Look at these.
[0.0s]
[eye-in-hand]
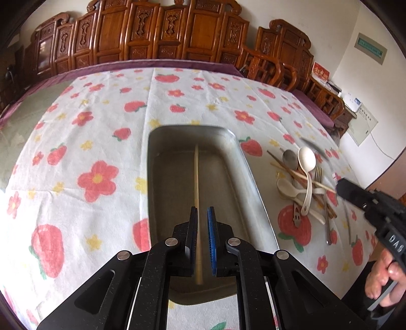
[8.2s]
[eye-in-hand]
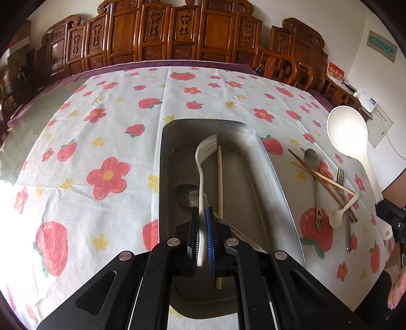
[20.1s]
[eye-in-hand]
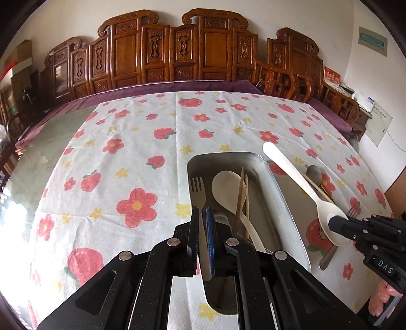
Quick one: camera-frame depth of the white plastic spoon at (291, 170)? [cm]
14.4

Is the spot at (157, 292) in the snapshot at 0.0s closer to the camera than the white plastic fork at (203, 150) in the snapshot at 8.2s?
yes

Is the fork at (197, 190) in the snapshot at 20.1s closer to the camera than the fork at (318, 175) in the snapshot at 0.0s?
yes

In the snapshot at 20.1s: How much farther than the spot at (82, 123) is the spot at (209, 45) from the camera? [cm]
49.3

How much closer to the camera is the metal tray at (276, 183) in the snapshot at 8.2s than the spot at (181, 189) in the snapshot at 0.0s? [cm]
5.8

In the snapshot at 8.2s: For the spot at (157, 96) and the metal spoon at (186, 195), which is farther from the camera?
spot at (157, 96)

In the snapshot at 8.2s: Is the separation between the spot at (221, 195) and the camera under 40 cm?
yes

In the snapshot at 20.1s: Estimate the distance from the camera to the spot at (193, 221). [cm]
10.0

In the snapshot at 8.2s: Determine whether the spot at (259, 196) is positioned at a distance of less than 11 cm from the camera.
no

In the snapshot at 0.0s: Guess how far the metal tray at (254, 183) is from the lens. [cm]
17.6

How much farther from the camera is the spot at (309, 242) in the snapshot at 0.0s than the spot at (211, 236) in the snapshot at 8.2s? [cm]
11.4

